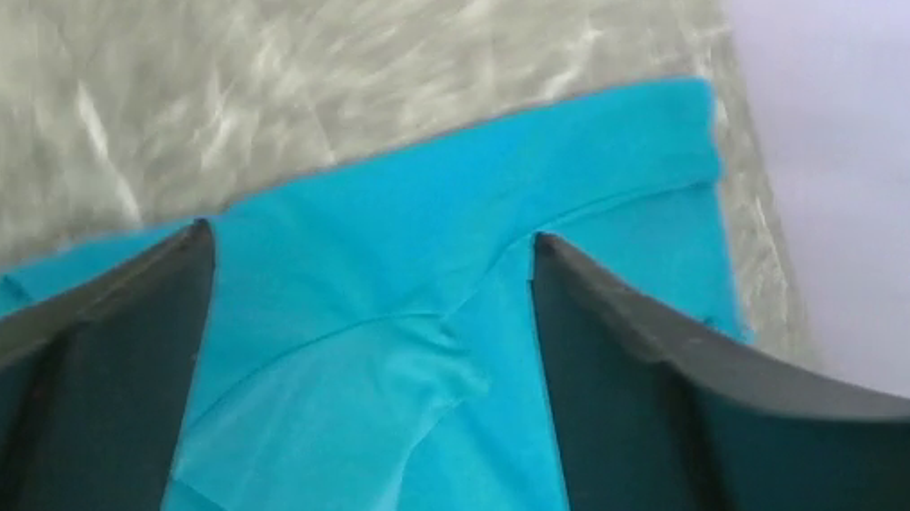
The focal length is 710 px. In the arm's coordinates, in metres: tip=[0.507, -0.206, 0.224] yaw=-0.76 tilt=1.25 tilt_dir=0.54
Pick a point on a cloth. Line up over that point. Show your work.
Cloth: at (368, 440)
Where the gripper would land: (103, 299)
Gap right in the picture ≈ 0.144 m
Gap up in the picture ≈ -0.064 m
Picture right, in the arm's axes = (cos(yaw), sin(yaw)) = (cos(-0.76), sin(-0.76)) = (0.725, -0.689)
Picture up, in the arm's axes = (-sin(yaw), cos(yaw)) = (0.689, 0.725)
Move = gap right × picture right + gap up × picture up = 0.144 × (0.725, -0.689) + (-0.064) × (0.689, 0.725) = (0.060, -0.146) m
Goal = tip + move = (0.507, -0.206) + (0.060, -0.146) = (0.567, -0.352) m
Distance to move = √(0.060² + (-0.146)²) = 0.158 m
Lined up before the move (within 0.02 m)? 0.158 ≥ 0.02, so no
